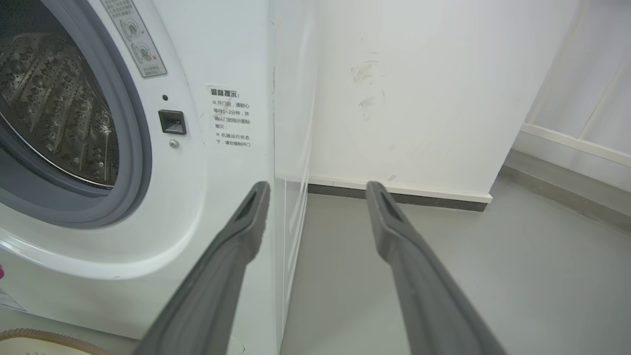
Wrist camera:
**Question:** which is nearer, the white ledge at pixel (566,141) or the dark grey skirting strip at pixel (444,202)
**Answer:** the dark grey skirting strip

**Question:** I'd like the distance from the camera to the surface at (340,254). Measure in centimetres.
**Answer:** 72.6 cm

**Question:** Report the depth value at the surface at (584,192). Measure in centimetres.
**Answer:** 99.1 cm

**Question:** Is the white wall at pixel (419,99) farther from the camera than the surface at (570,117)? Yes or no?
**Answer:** no

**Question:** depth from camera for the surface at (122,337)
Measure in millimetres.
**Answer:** 468 mm

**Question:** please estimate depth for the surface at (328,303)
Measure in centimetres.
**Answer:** 59.0 cm

